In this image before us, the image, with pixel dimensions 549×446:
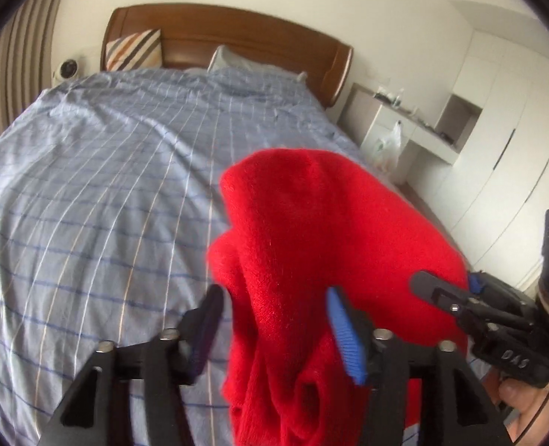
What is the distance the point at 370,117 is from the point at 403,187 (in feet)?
4.249

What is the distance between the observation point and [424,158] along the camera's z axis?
6.970 ft

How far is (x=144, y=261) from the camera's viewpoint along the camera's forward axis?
26.2 centimetres

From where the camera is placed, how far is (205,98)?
2.816 ft

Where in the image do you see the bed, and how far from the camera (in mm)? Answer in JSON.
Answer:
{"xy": [91, 169], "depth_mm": 349}

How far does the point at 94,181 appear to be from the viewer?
0.329 metres

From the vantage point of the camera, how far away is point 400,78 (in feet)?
5.153

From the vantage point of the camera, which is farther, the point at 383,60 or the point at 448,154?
the point at 448,154

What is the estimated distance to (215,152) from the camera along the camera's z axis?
0.526 metres

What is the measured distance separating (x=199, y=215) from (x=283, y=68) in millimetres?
1469

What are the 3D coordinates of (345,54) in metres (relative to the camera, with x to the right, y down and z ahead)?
(0.528, -1.275, 1.324)

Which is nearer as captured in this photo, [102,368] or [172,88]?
[102,368]

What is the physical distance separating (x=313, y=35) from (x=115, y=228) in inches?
67.64

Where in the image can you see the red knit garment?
(314, 244)

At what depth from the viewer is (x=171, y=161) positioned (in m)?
0.443

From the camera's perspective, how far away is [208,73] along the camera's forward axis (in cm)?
107.1

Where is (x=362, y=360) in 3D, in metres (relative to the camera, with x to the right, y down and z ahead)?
(0.029, 0.045, 0.062)

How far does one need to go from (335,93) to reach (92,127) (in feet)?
5.254

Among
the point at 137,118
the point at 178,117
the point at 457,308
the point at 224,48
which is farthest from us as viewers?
the point at 224,48
